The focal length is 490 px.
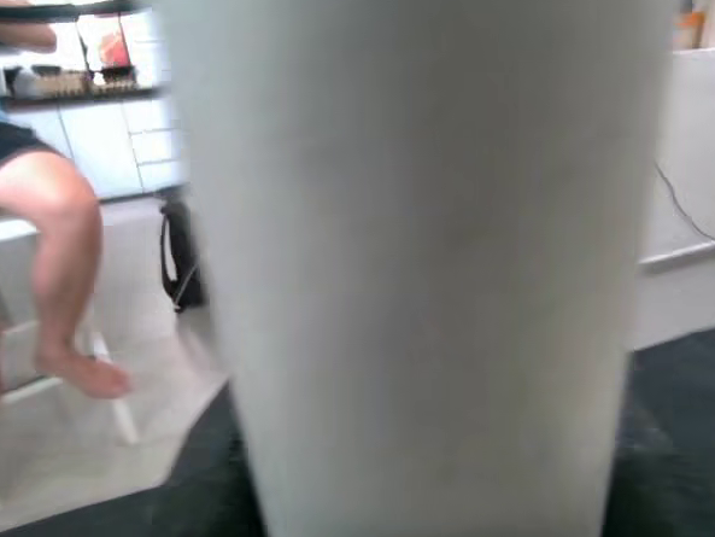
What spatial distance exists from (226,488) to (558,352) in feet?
0.145

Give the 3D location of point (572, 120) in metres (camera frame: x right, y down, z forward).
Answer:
(0.021, -0.014, 0.046)

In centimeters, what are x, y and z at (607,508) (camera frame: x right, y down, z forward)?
(3.3, 3.2, 6.4)

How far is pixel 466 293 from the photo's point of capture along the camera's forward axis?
0.169 feet

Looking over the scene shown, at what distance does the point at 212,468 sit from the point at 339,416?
0.063 feet

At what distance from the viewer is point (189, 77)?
51 mm

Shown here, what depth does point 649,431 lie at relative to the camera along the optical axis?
66mm

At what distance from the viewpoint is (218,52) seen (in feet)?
0.159

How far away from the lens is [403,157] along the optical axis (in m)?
0.047

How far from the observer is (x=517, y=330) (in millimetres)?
53

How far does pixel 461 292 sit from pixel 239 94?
30 mm

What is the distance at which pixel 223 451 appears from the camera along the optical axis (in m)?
0.065

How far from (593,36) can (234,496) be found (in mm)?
65

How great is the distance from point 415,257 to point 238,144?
2.2 cm

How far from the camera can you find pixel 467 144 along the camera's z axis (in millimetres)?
46

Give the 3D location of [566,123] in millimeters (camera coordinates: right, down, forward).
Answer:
(20, -14, 46)

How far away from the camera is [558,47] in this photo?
0.045m
